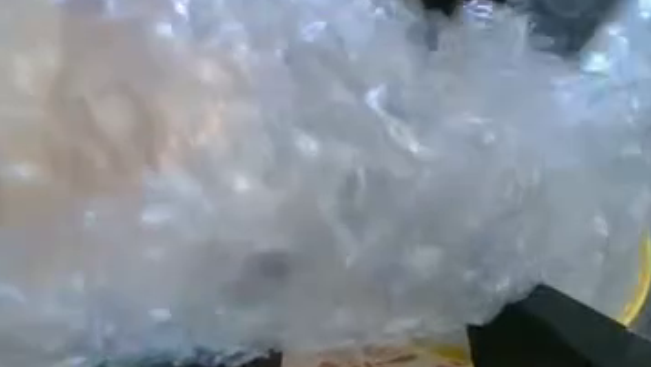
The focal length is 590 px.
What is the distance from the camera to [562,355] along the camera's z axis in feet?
0.234

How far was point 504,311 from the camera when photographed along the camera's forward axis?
8.7cm

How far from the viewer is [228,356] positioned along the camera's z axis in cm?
6.8

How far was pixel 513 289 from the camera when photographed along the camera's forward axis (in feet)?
0.288

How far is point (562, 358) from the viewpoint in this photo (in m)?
0.071

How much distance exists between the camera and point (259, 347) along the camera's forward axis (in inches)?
3.14

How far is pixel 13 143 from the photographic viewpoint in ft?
0.824

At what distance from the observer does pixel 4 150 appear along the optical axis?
249 millimetres
